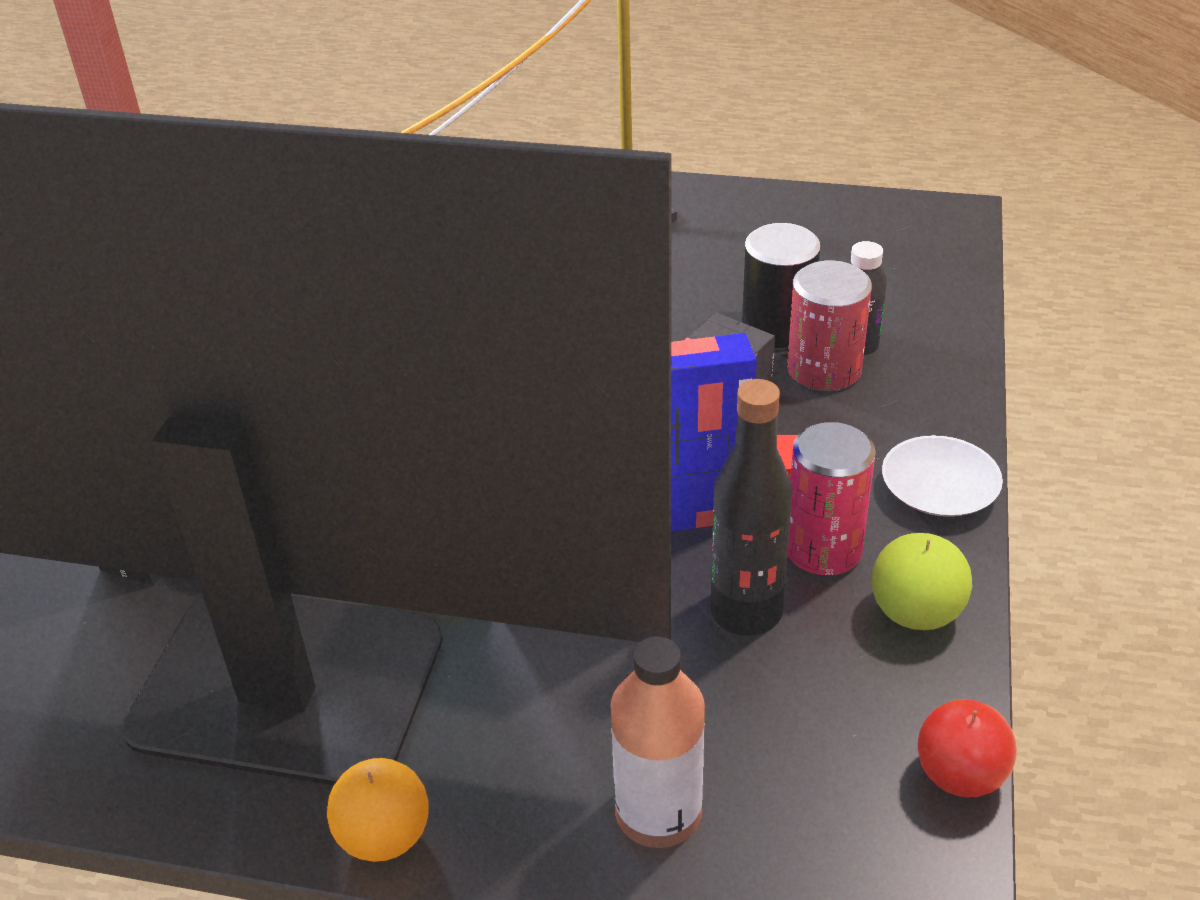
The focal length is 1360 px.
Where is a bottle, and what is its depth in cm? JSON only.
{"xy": [658, 748], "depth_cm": 89.0}
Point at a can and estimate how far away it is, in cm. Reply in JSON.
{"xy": [828, 325], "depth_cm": 128.8}
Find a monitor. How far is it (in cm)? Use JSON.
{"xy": [333, 404], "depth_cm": 86.8}
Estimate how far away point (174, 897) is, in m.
1.912
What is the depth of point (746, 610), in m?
1.092
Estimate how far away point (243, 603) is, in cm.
98.1
